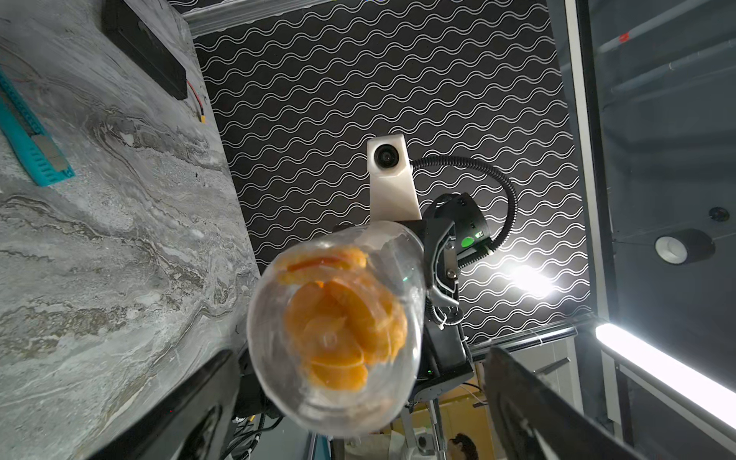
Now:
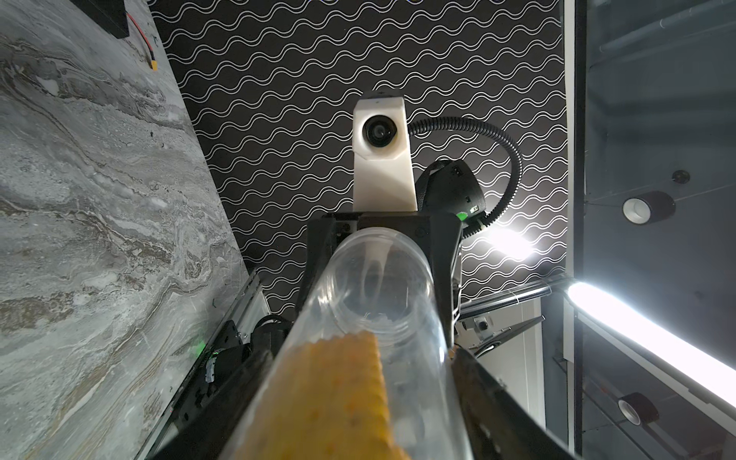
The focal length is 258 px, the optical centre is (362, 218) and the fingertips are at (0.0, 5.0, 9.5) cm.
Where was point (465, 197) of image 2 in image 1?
[470, 224]
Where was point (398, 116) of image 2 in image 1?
[399, 144]
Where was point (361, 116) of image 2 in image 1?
[372, 146]
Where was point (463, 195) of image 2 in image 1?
[469, 222]
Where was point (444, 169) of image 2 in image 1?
[451, 201]
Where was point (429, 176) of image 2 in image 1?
[437, 208]
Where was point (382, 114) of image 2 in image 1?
[388, 143]
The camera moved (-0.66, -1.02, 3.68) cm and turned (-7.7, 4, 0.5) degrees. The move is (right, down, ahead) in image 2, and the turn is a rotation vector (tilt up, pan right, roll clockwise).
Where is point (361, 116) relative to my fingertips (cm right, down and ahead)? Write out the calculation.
Match in image 1: (372, 146)
Lens distortion: small
Without the rotation = (372, 146) rotated by (7.7, -4, -0.5) degrees = (353, 107)
Disparity in y = 107 - 116 = -9 px, too small to triangulate
Depth by eye ≈ 17.1 cm
Right of the camera ≈ -0.1 cm
Down from the camera ≈ -6.3 cm
From the fingertips = (right, down, depth) - fingertips = (-0.1, -6.3, 17.1) - (0.0, 5.0, 9.5) = (-0.1, -11.3, 7.6) cm
If I closed now, would that point be between the fingertips? no
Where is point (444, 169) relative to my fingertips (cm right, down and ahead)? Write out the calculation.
Match in image 1: (451, 201)
Lens distortion: small, but non-square pixels can throw off triangulation
Depth by eye ≈ 26.3 cm
Right of the camera ≈ 8.3 cm
Down from the camera ≈ -4.6 cm
From the fingertips = (right, down, depth) - fingertips = (8.3, -4.6, 26.3) - (0.0, 5.0, 9.5) = (8.3, -9.6, 16.8) cm
If I closed now, would that point be between the fingertips? no
